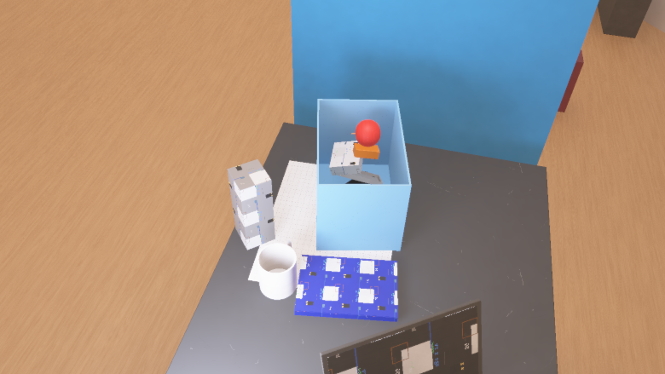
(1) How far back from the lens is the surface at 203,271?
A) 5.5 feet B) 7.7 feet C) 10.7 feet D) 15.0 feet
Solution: B)
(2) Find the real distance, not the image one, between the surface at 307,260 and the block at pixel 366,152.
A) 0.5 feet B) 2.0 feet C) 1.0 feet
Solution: C)
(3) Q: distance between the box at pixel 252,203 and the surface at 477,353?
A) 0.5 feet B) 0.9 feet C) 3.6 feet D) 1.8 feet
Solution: D)
